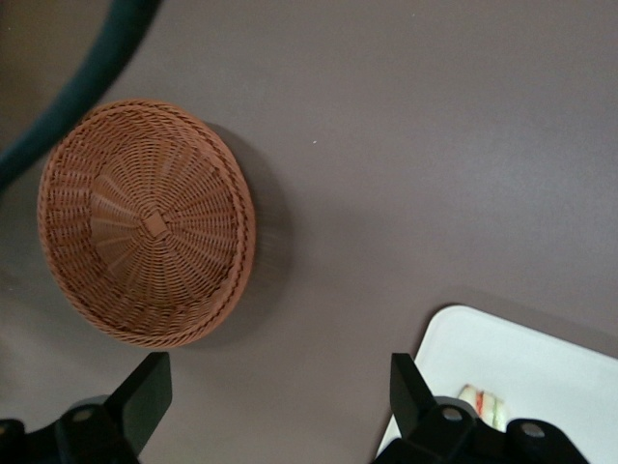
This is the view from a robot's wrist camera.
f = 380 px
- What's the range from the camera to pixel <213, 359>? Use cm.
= 50.3
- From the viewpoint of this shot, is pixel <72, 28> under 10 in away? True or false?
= False
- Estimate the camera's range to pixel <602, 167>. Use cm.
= 37.1
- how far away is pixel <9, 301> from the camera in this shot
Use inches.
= 22.5
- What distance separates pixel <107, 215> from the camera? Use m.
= 0.491
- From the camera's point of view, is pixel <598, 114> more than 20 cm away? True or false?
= True
